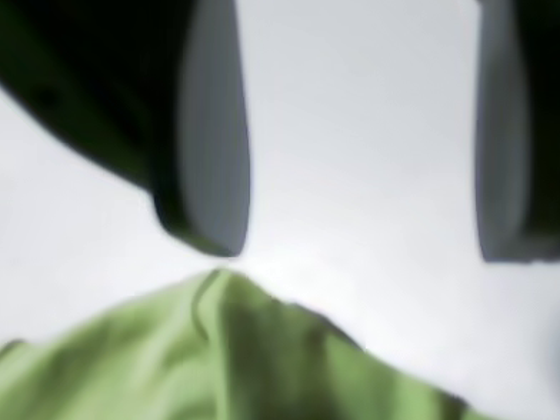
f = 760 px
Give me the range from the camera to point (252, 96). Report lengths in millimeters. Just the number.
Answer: 214
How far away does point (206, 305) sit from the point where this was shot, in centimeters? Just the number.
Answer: 15.3
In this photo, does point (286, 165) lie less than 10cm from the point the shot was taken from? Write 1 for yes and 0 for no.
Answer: 0
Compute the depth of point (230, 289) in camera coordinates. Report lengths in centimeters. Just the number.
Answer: 14.9
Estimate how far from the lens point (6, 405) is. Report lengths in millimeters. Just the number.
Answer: 199
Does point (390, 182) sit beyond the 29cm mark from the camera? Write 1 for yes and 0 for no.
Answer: 0
